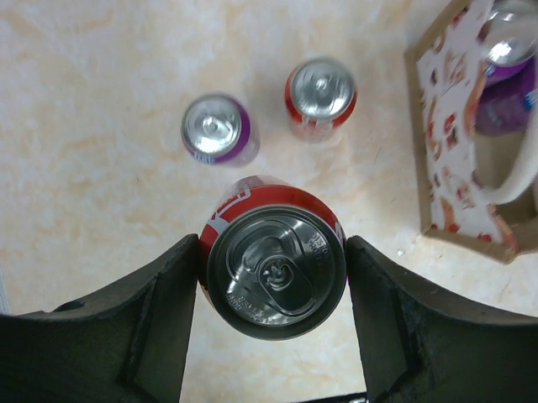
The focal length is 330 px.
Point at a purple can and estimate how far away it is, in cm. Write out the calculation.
Pixel: (219, 134)
Opposite edges: (220, 94), (220, 164)
Span in pixels = 164 - 94 = 70 px
True span ≈ 6.1 cm
Distance = focal length · true span / span in pixels = 330 · 6.1 / 70 = 28.8 cm
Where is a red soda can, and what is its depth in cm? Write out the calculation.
Pixel: (271, 277)
Opposite edges: (209, 219), (337, 303)
Span in pixels = √((337 - 209)² + (303 - 219)²) = 153 px
True span ≈ 6.2 cm
Distance = focal length · true span / span in pixels = 330 · 6.2 / 153 = 13.4 cm
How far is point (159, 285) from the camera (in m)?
0.093
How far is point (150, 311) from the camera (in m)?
0.086
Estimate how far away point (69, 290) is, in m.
0.423
